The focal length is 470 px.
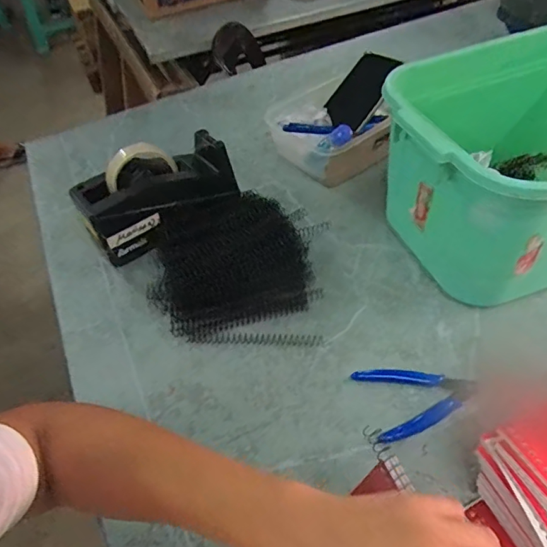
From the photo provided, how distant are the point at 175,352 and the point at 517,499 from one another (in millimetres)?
361

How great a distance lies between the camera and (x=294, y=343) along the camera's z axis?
1.714 feet

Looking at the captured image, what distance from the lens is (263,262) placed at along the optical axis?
1.910ft

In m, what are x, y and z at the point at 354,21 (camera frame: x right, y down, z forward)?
(0.304, -0.939, 1.749)

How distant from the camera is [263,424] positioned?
46.6cm

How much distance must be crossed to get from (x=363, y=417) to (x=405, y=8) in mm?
1813

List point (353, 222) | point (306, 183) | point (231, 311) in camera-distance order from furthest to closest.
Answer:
point (306, 183)
point (353, 222)
point (231, 311)

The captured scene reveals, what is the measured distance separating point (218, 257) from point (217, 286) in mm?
37

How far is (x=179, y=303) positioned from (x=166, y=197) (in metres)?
0.156

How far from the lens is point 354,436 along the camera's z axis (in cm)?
44.1

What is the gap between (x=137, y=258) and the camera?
0.643m

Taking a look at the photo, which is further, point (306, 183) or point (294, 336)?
point (306, 183)

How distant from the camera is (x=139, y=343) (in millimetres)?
558

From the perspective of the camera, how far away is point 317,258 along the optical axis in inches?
23.47

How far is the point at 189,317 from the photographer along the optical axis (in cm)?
55.8

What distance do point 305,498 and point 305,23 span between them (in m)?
1.690

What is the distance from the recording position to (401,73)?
0.519 meters

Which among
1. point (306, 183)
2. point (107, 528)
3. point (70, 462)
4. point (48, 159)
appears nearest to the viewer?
point (70, 462)

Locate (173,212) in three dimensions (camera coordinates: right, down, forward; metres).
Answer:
(-0.137, -0.084, 0.641)

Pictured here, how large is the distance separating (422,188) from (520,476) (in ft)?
0.968

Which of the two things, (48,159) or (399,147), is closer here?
(399,147)

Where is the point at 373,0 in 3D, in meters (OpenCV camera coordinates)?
(0.376, -1.030, 1.768)
